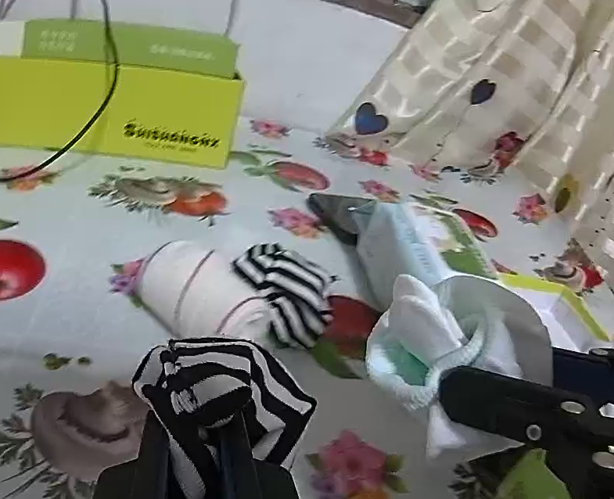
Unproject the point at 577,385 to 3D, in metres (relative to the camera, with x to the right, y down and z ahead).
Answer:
(0.104, 0.045, 0.154)

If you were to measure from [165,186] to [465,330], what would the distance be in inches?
12.90

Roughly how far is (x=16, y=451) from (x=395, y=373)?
16.5 cm

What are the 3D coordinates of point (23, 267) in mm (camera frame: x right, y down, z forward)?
(-180, 9, 271)

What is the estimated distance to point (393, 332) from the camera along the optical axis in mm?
168

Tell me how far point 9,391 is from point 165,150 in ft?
1.036

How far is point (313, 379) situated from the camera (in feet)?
0.906

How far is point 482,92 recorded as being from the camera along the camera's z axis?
62.1 centimetres

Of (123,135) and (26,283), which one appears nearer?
(26,283)

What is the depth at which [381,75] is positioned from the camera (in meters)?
0.634

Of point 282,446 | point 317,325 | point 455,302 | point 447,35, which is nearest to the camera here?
point 282,446

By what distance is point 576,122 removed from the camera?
2.299ft

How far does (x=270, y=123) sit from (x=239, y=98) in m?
0.209

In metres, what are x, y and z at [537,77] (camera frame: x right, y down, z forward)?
(0.343, -0.247, 0.607)

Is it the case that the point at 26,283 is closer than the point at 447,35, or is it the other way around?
the point at 26,283

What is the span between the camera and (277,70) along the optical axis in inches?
24.55

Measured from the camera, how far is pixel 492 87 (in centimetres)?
61.4

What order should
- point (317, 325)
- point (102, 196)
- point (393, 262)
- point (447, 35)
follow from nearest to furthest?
point (317, 325), point (393, 262), point (102, 196), point (447, 35)

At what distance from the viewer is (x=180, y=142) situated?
461 millimetres

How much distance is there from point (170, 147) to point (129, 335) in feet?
0.843

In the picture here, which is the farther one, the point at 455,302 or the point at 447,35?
the point at 447,35

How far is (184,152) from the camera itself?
18.40 inches

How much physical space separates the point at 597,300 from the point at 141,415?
519 millimetres
